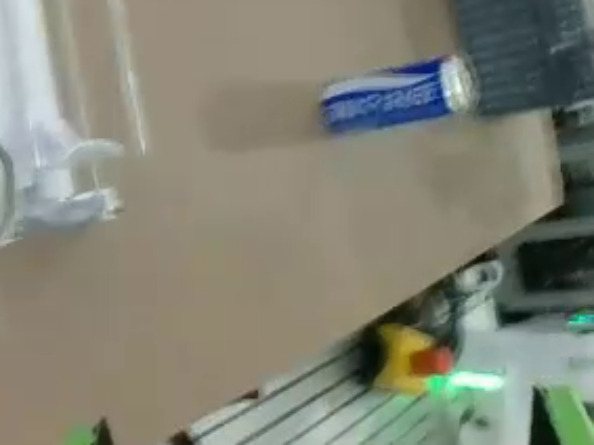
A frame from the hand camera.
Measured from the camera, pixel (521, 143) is 109 cm away.
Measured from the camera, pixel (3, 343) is 41 cm away.
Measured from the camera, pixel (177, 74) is 55 cm away.
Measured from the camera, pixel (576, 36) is 88 cm away.
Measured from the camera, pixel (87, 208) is 45 cm away.
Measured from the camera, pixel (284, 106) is 64 cm away.
